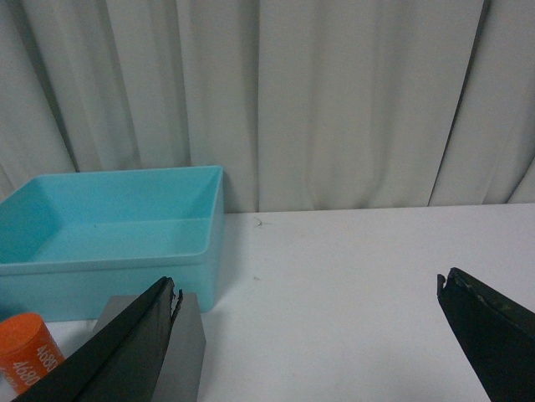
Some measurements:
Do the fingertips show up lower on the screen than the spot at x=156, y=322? no
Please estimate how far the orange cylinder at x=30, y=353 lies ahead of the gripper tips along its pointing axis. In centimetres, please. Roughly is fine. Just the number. 12
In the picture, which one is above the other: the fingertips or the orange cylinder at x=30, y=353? the fingertips
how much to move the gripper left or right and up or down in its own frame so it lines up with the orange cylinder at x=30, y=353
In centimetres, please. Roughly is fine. 23 left, then 20 down
